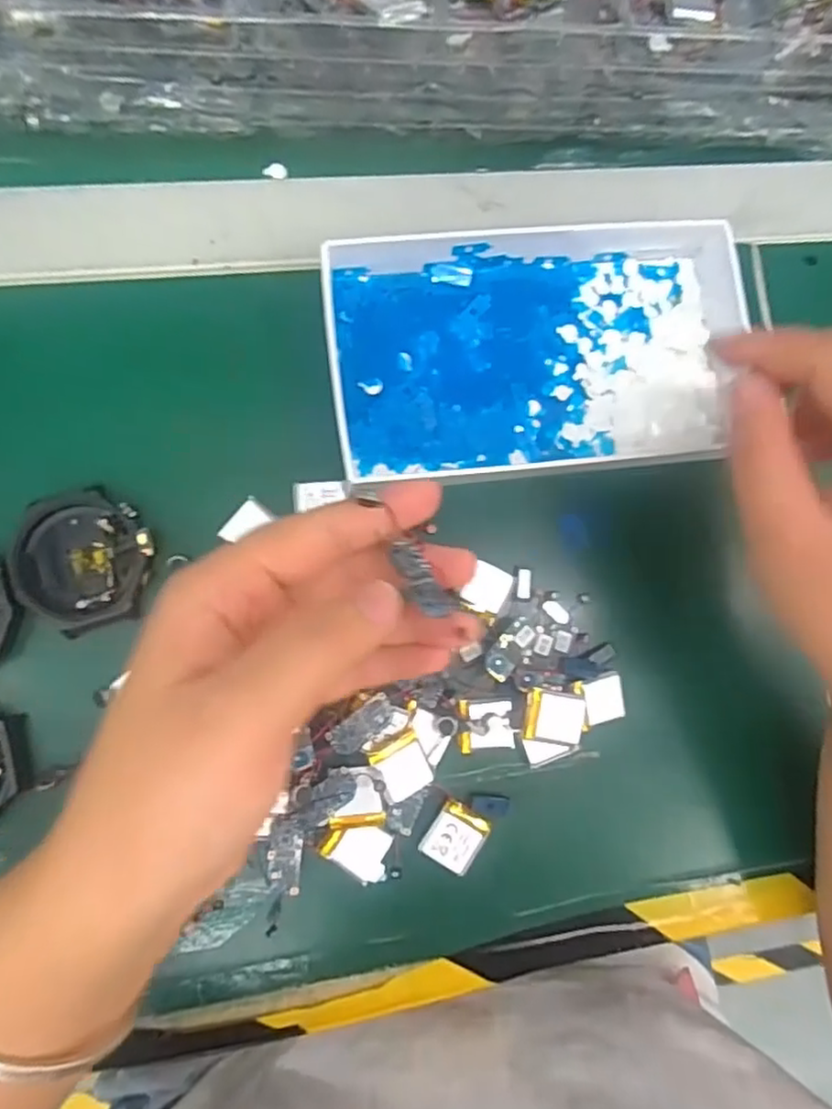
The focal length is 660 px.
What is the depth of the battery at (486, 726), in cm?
26.7
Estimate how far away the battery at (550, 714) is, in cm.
26.8
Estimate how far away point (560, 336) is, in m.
0.27
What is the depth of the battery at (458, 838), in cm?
26.4
